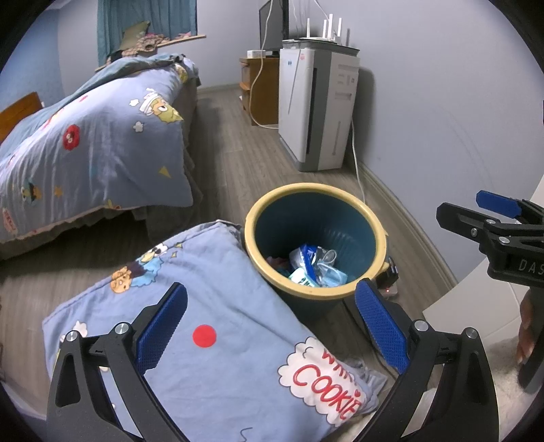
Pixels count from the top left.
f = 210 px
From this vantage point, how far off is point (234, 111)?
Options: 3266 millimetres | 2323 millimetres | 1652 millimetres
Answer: 1652 millimetres
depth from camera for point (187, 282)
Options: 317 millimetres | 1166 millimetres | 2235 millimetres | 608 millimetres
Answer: 317 millimetres
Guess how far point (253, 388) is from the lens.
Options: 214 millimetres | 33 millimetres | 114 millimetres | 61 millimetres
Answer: 214 millimetres
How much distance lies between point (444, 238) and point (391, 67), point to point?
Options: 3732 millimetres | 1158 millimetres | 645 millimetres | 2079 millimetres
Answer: 645 millimetres
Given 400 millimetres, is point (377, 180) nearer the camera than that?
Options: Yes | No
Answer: No
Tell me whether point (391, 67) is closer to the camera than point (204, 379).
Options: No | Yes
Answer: No
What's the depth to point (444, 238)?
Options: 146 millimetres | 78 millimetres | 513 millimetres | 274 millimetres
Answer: 513 millimetres
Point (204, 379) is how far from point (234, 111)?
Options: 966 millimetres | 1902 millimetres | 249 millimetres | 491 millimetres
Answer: 1902 millimetres
